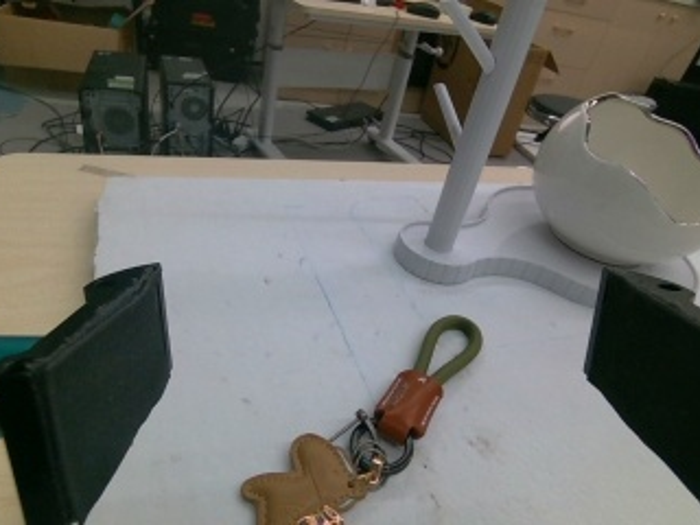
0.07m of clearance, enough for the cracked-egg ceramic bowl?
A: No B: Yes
A

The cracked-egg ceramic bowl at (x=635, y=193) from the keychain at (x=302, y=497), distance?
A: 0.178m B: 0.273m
B

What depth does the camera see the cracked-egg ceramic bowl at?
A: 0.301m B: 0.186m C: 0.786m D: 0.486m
A

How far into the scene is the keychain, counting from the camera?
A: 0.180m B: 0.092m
A

